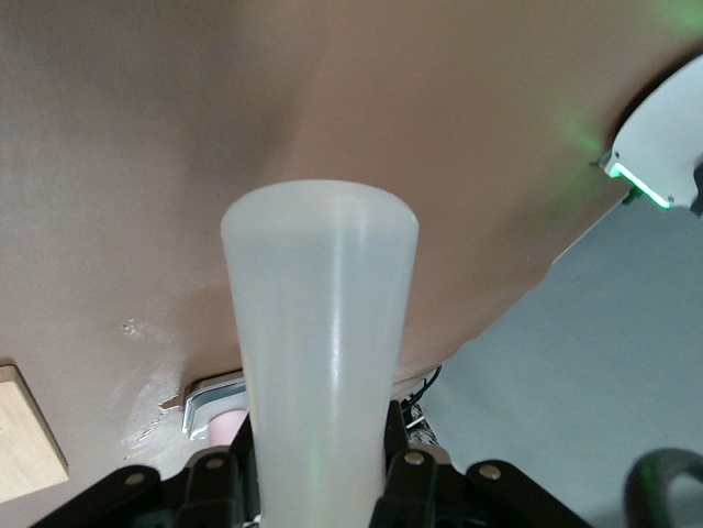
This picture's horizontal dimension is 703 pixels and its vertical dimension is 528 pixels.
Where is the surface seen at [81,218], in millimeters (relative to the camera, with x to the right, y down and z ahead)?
(-180, -31, 278)

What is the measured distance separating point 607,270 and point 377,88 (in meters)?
1.257

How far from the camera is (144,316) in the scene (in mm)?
395

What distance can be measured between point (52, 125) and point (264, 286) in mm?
190

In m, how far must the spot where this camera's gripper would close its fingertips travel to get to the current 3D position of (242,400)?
0.454

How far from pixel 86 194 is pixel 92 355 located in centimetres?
21.6

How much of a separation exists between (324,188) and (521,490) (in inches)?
3.60

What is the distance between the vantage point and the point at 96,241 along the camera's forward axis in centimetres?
29.9

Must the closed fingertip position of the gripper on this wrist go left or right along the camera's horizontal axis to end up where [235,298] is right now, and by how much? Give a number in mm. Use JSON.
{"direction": "left", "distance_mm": 24}

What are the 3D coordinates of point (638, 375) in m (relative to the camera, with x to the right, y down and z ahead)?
(0.851, 0.328, 1.259)

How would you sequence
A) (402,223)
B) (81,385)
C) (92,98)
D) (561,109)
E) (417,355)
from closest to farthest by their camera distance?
(402,223) < (92,98) < (561,109) < (81,385) < (417,355)

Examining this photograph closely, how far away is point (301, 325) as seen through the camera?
0.114 m

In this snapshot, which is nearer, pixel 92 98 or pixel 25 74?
pixel 25 74

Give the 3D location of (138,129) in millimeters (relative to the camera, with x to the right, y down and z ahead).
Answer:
(-125, -79, 246)

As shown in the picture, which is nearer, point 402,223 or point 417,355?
point 402,223

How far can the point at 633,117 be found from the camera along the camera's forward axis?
452mm

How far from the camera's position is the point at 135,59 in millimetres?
215

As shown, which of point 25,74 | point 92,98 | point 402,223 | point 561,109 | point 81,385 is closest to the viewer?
point 402,223

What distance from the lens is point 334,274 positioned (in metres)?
0.115

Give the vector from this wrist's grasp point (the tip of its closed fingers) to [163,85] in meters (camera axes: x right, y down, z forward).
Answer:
(-0.094, -0.159, 0.067)

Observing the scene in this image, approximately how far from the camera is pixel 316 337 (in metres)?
0.114

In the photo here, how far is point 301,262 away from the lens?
4.48 inches

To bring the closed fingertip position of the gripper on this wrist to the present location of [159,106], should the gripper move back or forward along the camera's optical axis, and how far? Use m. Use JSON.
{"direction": "forward", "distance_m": 0.076}

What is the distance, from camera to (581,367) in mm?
1399

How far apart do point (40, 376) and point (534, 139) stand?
0.539 m

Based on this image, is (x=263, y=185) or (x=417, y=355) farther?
(x=417, y=355)

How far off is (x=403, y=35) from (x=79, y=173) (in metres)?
0.217
